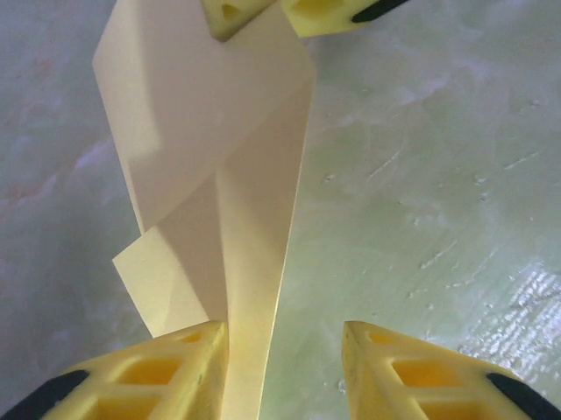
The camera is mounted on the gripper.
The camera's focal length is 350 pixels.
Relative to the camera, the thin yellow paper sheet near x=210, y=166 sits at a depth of 13.7 cm.
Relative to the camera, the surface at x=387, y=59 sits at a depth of 14.2 cm.
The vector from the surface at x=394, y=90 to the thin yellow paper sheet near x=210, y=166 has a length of 8.0 cm.
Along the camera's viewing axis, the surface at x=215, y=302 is 12.4 cm out.
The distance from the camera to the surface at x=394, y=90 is 13.9 cm.
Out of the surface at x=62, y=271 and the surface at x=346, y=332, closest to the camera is the surface at x=346, y=332.
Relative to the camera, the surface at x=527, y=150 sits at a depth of 12.6 cm.
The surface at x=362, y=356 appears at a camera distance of 7.4 cm.
